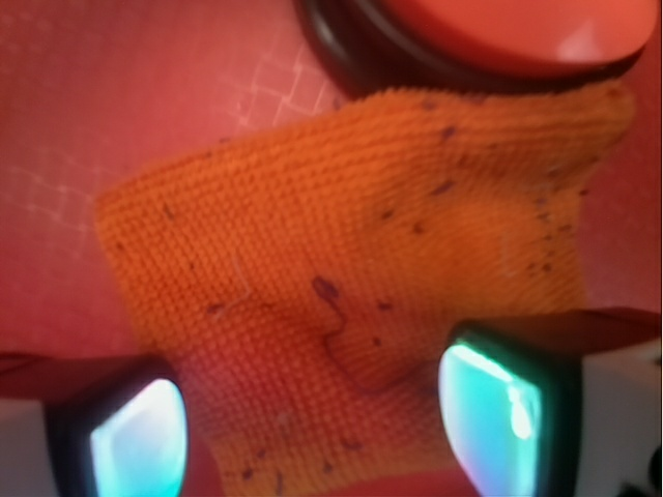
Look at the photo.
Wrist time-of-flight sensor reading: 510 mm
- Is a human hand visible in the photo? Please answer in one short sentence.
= No, a human hand is not visible in the photo.
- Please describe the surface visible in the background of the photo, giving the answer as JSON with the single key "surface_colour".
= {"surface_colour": "red"}
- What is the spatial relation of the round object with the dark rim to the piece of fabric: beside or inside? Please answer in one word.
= Beside
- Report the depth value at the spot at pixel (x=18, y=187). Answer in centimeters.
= 8.6
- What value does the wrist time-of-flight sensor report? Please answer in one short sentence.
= The wrist time-of-flight sensor reports 510 mm.
